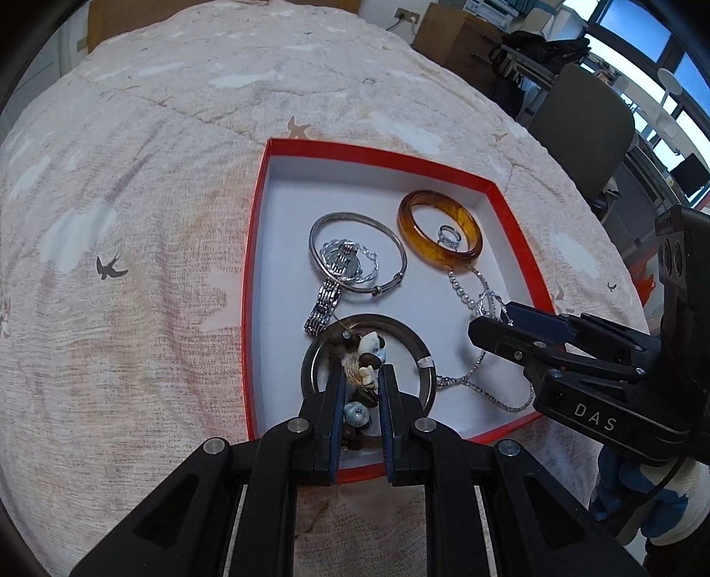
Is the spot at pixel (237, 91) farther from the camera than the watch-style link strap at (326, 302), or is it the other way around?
The spot at pixel (237, 91) sits farther back.

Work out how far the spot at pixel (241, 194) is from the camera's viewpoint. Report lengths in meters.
0.174 m from the camera.

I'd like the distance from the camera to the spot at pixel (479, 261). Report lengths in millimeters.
About 217 mm.

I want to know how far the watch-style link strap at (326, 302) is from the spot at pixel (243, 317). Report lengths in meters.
Just about 0.057 m.

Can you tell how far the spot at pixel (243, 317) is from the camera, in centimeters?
10.8 cm.

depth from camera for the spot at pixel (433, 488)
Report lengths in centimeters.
The camera is 5.2 cm from the spot at pixel (433, 488).

